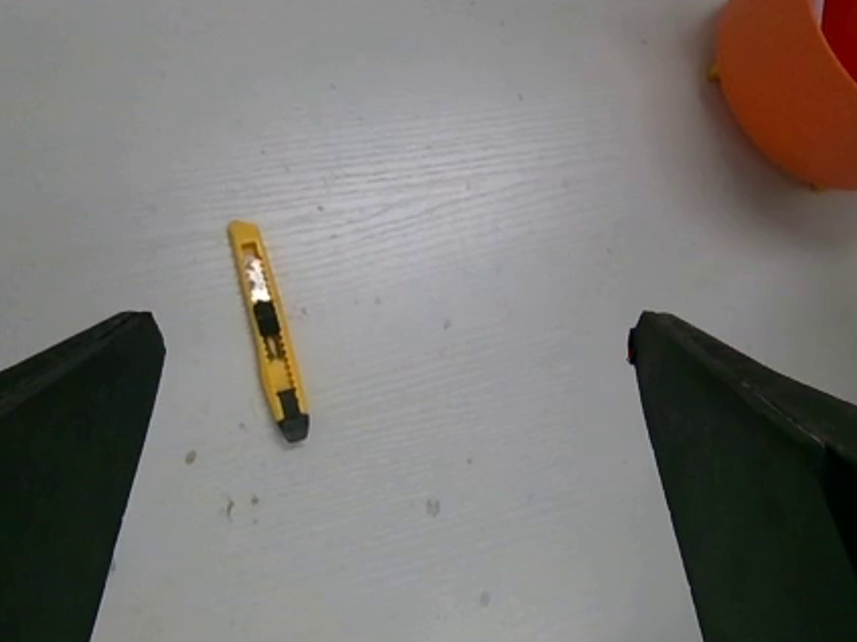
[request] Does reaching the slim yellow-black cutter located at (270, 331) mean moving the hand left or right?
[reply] Left.
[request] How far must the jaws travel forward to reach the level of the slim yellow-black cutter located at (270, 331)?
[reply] 10.9 cm.
